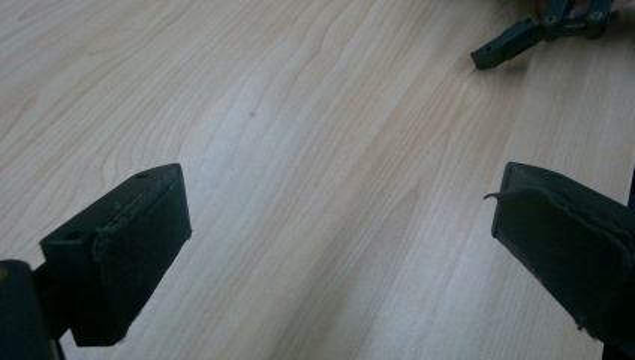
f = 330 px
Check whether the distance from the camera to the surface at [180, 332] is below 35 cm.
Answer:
Yes.
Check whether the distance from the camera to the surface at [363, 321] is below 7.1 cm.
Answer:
No.
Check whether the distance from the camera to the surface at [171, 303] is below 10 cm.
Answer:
No.
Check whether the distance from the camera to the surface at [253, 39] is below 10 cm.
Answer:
No.
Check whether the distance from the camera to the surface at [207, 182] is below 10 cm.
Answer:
No.
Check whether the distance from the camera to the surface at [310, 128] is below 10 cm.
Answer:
No.
